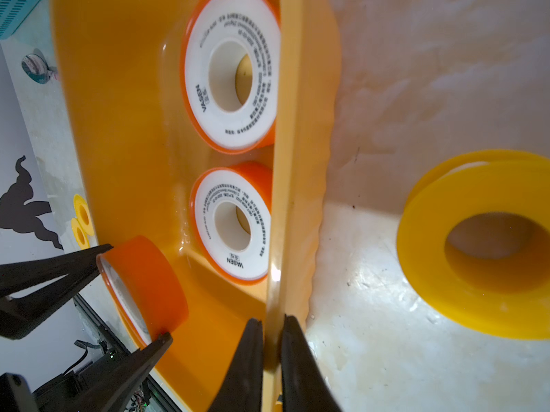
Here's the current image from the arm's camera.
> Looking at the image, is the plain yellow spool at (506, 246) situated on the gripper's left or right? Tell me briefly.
Should be right.
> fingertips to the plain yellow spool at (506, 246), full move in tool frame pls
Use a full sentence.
The gripper should go 9.2 cm to the right, 3.2 cm up and 1.2 cm forward.
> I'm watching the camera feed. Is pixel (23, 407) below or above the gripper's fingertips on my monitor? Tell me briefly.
In the 2D image, pixel (23, 407) is below the gripper's fingertips.
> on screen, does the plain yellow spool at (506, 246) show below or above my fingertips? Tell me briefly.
The plain yellow spool at (506, 246) appears above the fingertips in the camera image.
